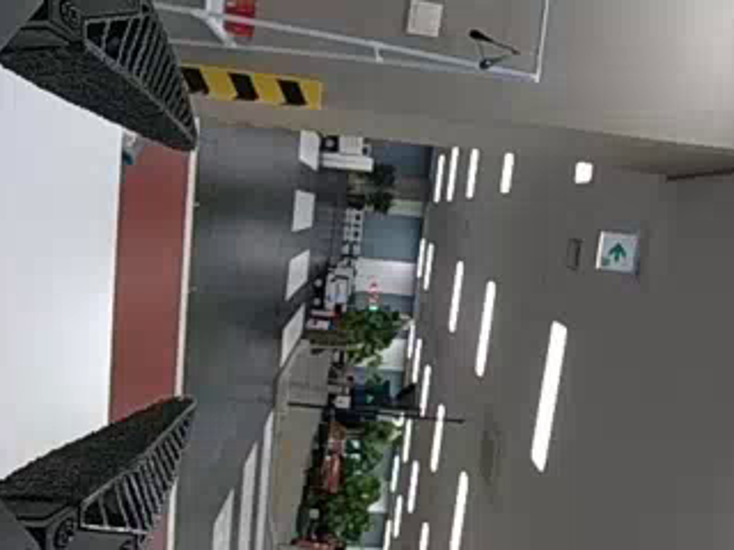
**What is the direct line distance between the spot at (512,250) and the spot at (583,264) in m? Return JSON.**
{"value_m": 1.93}

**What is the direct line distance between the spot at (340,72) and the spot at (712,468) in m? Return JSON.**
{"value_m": 2.34}

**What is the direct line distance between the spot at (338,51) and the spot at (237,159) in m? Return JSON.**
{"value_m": 2.10}

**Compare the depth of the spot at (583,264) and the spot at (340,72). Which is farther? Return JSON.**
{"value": "spot at (583,264)"}

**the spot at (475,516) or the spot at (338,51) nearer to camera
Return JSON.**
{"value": "spot at (338,51)"}

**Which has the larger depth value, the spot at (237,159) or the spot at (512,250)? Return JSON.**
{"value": "spot at (512,250)"}

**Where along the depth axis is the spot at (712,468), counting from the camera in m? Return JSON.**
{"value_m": 2.13}

